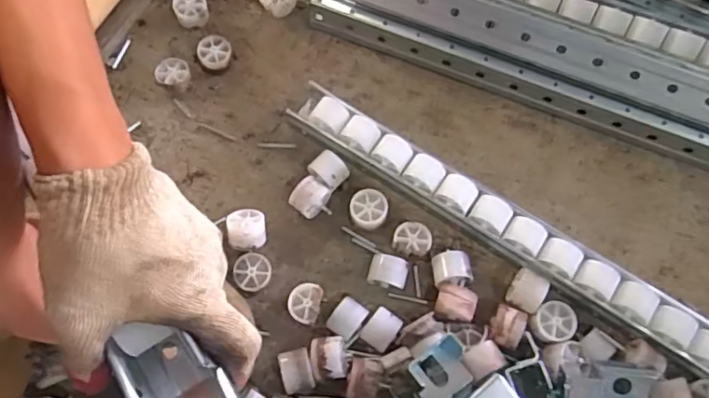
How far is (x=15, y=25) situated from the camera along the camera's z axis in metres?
0.269

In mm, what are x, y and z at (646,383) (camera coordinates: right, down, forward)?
(250, 159, 514)

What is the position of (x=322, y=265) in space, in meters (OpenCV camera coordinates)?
(-0.031, 0.063, 0.560)

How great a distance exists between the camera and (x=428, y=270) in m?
0.558

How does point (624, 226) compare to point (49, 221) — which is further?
point (624, 226)

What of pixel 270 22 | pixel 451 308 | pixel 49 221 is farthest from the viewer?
pixel 270 22

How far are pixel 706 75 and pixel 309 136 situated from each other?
38.6 centimetres

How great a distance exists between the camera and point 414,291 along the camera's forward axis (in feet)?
1.808

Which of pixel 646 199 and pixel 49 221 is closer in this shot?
pixel 49 221

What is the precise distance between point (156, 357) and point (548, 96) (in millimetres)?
446

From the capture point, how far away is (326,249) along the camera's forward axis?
22.24 inches

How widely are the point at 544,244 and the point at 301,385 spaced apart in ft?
0.809

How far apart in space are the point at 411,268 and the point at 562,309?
0.138 meters

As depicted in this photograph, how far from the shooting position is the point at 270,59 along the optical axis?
2.069ft

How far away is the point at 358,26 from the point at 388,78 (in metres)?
0.063

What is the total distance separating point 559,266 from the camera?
0.525 m

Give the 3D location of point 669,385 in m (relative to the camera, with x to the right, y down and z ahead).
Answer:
(0.268, 0.159, 0.510)

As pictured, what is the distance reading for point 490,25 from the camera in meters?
0.577

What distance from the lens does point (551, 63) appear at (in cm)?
57.6

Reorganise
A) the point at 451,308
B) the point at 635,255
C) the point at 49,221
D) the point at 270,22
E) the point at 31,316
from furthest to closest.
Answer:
the point at 270,22, the point at 635,255, the point at 451,308, the point at 31,316, the point at 49,221

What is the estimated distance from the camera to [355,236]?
0.567 m

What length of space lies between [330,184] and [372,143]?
0.186ft

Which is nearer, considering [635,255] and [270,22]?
[635,255]
